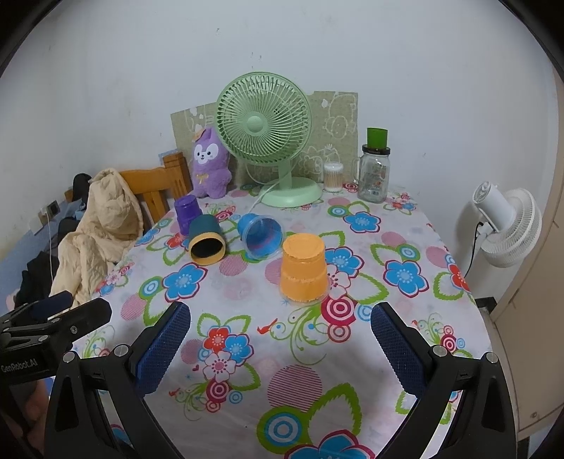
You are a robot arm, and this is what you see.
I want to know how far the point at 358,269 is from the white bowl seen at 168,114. This photo doesn't show any white bowl.
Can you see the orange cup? Yes
